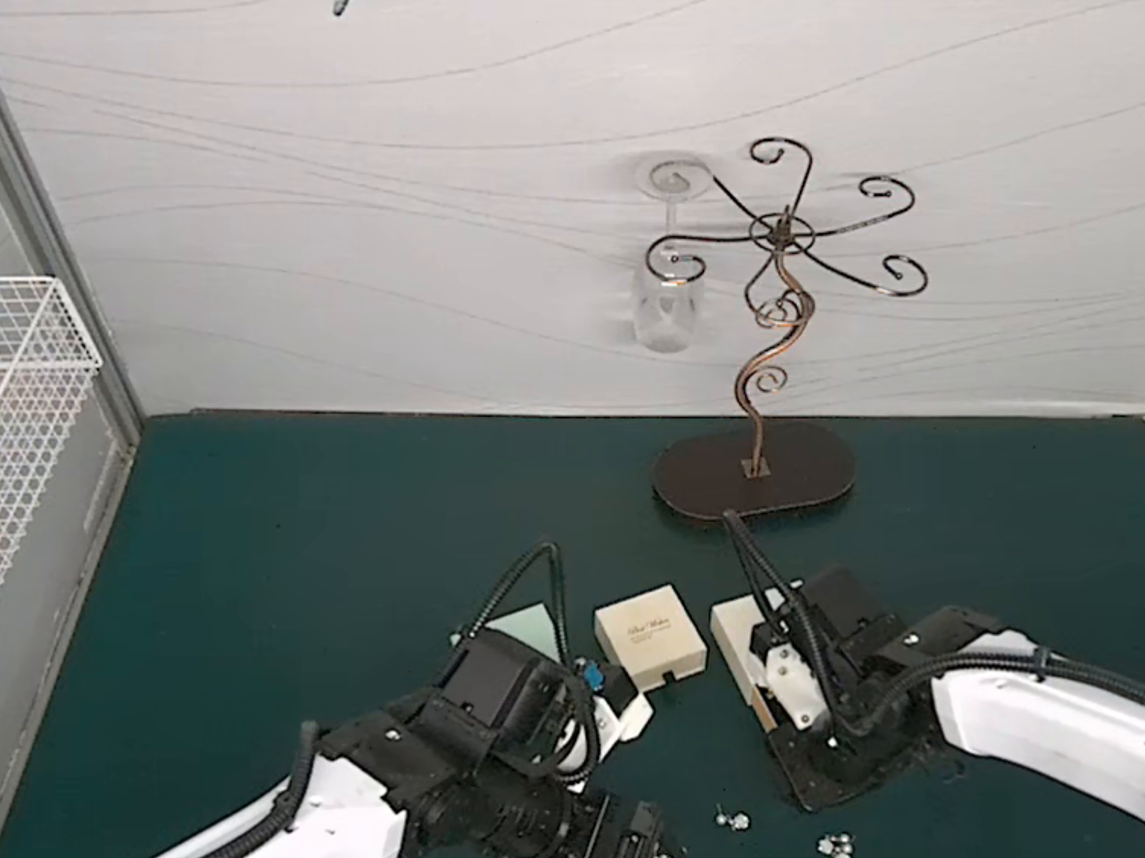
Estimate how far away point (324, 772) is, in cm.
58.8
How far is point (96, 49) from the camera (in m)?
0.946
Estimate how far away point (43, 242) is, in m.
1.054
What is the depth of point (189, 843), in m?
0.510
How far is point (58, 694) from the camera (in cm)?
101.7
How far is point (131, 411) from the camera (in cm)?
123.2
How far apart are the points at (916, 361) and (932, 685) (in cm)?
60.2
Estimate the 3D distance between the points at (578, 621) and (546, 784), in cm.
32.3
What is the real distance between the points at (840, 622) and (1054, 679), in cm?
16.5
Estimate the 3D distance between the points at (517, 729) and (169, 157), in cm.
67.7
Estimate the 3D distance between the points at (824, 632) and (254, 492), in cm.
68.8
